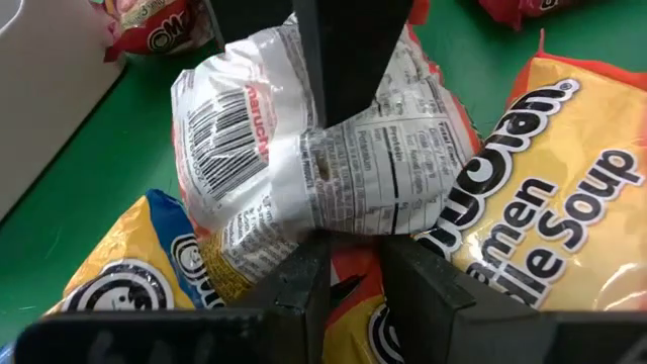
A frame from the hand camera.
fingertips to the packet at [540, 231]: Right 3.8 cm, up 2.1 cm and back 3.2 cm.
L/R offset to the barcode at [225, 156]: Left 3.7 cm.
